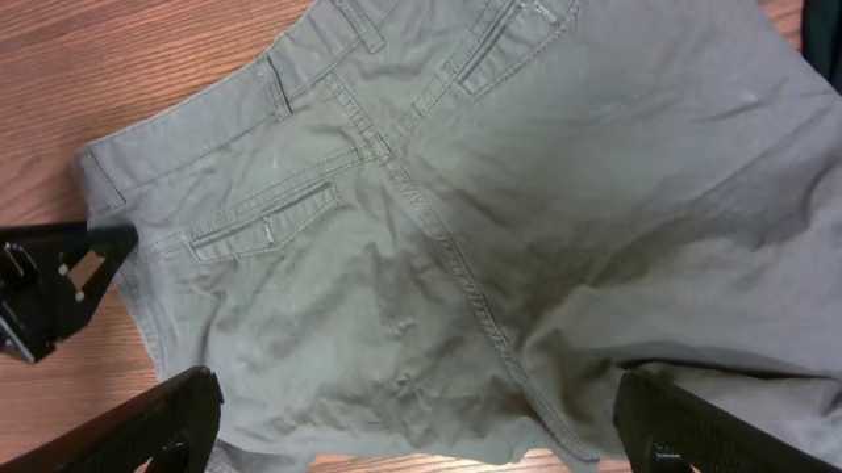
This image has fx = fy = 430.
How far forward is the back pocket near (258,230), measured from the fingertips along where the gripper points? I need it in mm. Roughly is fine. Use a full sentence.
Answer:
The fingertips would draw level with the back pocket near (258,230) after a forward move of 230 mm.
